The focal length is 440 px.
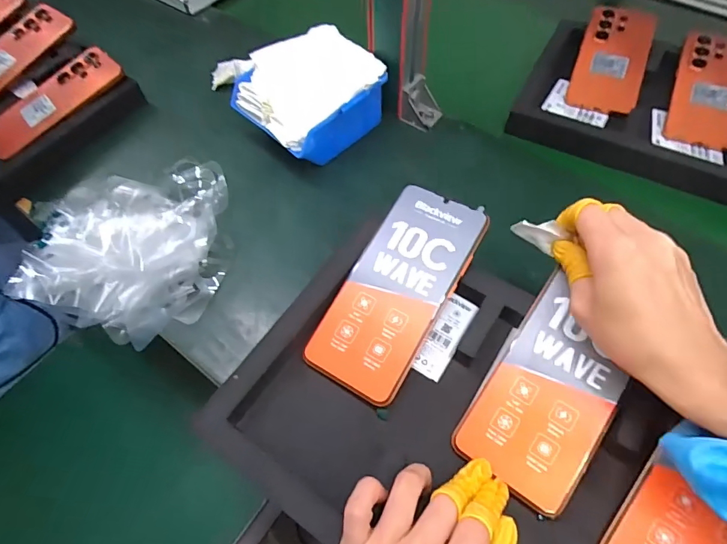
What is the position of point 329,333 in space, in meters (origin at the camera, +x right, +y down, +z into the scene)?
(-0.026, 0.047, 0.336)

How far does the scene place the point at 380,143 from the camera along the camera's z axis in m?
0.505

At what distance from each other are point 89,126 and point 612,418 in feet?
1.882

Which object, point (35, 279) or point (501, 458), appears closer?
point (501, 458)

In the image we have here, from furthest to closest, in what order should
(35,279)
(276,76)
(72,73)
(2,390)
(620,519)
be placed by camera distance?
(2,390), (72,73), (276,76), (35,279), (620,519)

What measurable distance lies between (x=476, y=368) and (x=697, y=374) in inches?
5.50

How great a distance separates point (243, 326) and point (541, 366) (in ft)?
0.877

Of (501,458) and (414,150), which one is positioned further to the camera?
(414,150)

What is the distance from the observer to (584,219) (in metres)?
0.284

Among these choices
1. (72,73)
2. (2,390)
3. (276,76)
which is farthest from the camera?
(2,390)

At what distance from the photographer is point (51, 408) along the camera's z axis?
25.89 inches

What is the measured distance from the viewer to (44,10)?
1.853 ft

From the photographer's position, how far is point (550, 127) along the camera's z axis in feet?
1.598

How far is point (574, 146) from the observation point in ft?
1.603

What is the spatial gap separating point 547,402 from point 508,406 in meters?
0.026

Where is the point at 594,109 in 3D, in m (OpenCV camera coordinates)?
(0.272, -0.191, 0.519)

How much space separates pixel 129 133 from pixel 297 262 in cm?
28.4

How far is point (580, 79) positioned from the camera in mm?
530

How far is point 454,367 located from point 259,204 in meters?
0.258

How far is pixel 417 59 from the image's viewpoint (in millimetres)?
479

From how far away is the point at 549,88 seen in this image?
21.36 inches

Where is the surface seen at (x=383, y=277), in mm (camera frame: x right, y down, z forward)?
(16, 4, 345)

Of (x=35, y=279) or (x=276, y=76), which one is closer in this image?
(x=35, y=279)
